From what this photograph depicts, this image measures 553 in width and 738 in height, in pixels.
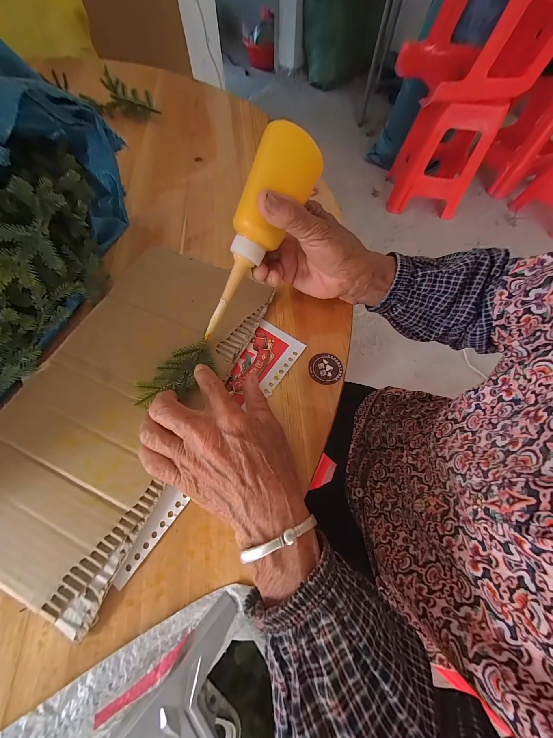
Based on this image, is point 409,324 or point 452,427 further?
point 409,324

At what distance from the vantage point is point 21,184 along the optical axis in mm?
225

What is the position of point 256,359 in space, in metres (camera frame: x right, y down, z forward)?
(-0.021, -0.010, 0.257)

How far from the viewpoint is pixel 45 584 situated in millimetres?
177

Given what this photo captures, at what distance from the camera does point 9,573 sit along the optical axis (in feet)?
0.59

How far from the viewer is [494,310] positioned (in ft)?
0.86

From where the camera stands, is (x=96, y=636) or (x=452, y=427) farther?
(x=452, y=427)

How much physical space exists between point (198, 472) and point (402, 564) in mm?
231

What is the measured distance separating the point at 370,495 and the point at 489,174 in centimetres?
184.8

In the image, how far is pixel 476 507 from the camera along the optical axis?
0.18m

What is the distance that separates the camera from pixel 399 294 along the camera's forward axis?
269 mm

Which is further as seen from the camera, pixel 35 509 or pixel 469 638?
pixel 35 509

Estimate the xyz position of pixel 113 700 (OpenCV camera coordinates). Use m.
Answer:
(-0.101, 0.205, 0.155)

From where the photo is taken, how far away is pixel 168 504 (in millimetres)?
204

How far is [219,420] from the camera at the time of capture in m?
0.18

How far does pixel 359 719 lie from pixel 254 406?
0.607 ft

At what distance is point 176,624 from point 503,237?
1843 millimetres

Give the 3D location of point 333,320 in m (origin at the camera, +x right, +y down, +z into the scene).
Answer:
(0.063, -0.054, 0.276)

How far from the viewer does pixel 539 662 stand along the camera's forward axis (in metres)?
0.14

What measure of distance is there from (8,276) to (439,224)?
1.62 m

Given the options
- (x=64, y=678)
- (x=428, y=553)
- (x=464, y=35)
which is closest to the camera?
(x=64, y=678)

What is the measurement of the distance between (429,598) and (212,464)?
213 mm

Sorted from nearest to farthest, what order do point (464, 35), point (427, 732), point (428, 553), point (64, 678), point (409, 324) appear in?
point (427, 732)
point (64, 678)
point (428, 553)
point (409, 324)
point (464, 35)
